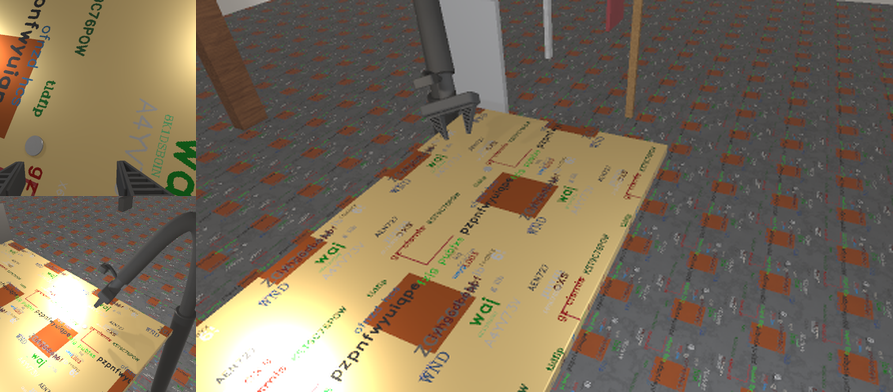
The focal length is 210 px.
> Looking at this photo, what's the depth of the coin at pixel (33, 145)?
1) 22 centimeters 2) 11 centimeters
1)
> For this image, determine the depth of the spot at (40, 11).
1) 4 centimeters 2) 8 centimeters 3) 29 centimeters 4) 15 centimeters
3)
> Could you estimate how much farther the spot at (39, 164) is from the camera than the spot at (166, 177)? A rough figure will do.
3 centimeters
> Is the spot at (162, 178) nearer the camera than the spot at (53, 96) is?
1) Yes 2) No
1)
